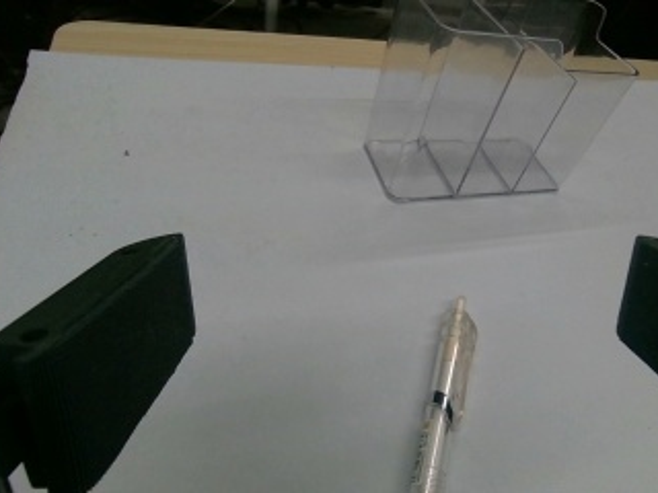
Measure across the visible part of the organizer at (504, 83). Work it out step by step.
Real size ≈ 13.5 cm
Edge pixels: (375, 100), (619, 100)
Apparent size = 619 - 375 = 244 px
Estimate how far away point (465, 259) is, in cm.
24.4
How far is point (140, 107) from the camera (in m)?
0.274
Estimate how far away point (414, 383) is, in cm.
19.0
